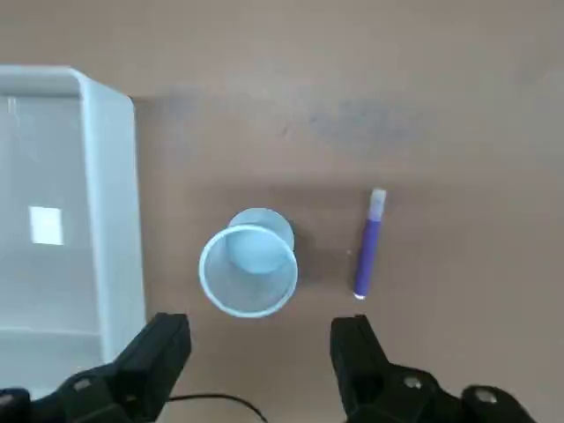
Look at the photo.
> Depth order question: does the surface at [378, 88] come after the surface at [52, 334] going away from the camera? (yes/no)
No.
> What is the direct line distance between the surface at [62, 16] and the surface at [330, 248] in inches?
Roughly 15.1 inches.
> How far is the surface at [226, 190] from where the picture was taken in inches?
Roughly 15.4 inches.
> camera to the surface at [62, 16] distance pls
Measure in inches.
Roughly 14.1 inches.
